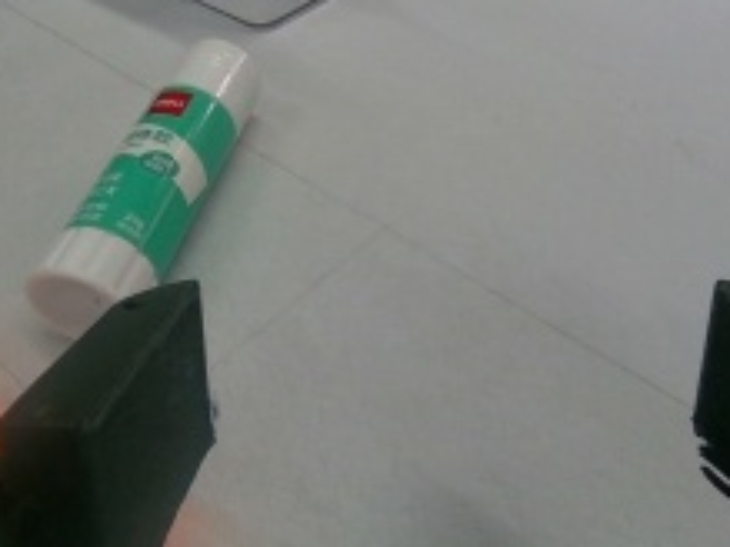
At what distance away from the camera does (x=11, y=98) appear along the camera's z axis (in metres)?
0.24

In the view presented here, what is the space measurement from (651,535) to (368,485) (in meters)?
0.06

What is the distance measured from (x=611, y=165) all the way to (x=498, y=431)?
0.327ft

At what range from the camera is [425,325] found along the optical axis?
0.574 ft

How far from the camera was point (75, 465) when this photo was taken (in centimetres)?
6.5

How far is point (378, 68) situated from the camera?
252 millimetres

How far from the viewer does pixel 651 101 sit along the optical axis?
0.24 metres

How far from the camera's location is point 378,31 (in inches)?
10.59

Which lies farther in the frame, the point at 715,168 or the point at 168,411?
the point at 715,168

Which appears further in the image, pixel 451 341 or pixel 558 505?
pixel 451 341

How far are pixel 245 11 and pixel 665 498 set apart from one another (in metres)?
0.22

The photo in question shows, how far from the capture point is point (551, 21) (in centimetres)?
27.2

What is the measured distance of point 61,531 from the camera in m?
0.07

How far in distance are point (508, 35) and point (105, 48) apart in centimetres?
14.6

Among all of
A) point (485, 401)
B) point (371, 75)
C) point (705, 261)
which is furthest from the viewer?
point (371, 75)

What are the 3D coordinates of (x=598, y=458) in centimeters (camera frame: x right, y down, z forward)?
(4.9, 3.9, 15.0)

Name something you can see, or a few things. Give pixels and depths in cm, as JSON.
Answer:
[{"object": "glue stick", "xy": [148, 178], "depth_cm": 17.6}]

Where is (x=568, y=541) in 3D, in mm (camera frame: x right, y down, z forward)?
(40, 52, 138)
